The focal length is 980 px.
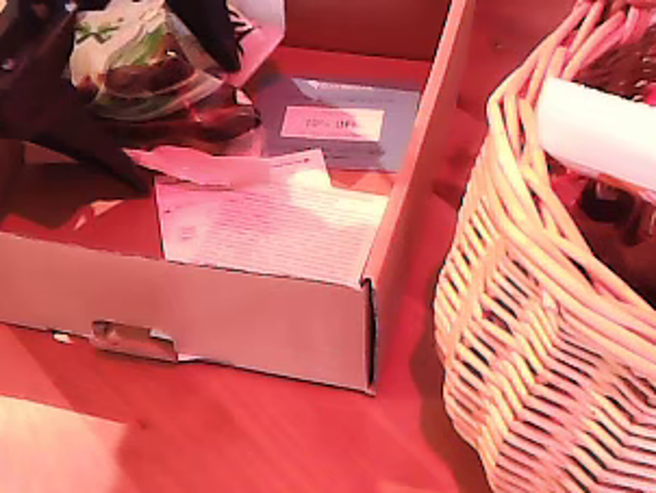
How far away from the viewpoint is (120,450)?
14.52 inches

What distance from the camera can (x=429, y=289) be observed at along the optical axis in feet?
1.366

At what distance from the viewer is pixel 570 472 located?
0.970 feet

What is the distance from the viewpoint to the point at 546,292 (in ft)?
0.879

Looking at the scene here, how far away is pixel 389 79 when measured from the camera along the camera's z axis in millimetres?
502

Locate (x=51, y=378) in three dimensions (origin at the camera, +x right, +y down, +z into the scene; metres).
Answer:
(-0.113, 0.054, 0.391)

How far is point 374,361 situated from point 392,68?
0.631 ft

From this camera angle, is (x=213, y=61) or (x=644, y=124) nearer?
(x=644, y=124)

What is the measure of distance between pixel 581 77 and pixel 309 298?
0.359 ft

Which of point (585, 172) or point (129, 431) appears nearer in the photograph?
point (585, 172)

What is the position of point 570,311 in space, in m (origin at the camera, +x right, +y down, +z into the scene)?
(0.063, 0.017, 0.262)

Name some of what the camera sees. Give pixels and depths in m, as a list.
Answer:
- red-brown wooden table (85, 457): 0.367 m

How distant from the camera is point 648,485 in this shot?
27.7cm

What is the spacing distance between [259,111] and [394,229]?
164 millimetres

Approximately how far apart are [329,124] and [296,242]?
0.252 feet

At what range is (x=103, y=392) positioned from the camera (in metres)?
0.387

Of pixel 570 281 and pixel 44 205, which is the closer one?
pixel 570 281

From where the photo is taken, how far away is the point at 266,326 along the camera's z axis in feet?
1.177
